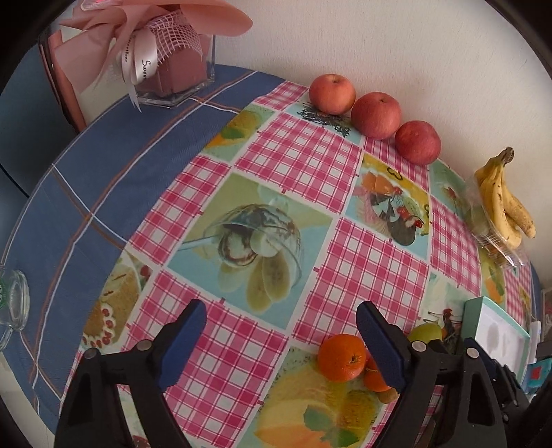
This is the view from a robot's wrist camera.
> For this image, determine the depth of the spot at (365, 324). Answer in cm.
9.3
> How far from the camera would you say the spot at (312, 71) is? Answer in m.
0.287
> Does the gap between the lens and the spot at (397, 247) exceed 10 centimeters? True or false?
True
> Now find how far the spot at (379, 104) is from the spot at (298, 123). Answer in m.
0.122
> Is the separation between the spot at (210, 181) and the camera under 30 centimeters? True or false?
True
